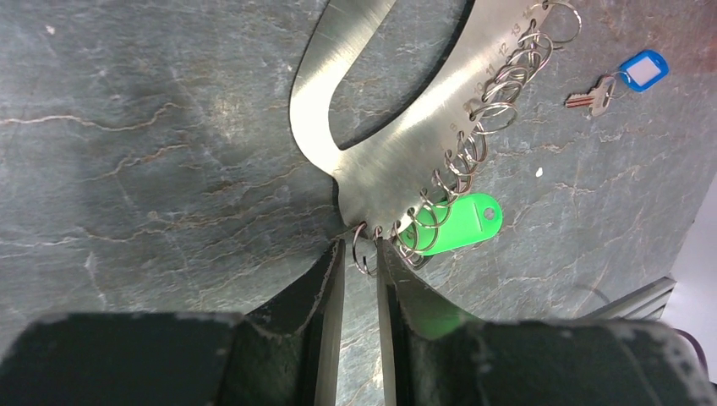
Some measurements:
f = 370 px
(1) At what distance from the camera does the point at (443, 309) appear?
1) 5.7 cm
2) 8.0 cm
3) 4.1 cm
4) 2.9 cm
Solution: 2
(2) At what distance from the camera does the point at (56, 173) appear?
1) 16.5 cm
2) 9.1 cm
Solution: 2
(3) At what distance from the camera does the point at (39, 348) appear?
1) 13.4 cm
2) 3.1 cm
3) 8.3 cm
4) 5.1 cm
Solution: 2
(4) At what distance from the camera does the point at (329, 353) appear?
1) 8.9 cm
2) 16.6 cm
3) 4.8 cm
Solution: 1
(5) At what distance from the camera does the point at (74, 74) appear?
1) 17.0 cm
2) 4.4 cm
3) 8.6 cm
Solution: 3
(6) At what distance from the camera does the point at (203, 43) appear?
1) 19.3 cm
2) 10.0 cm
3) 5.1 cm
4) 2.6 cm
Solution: 2
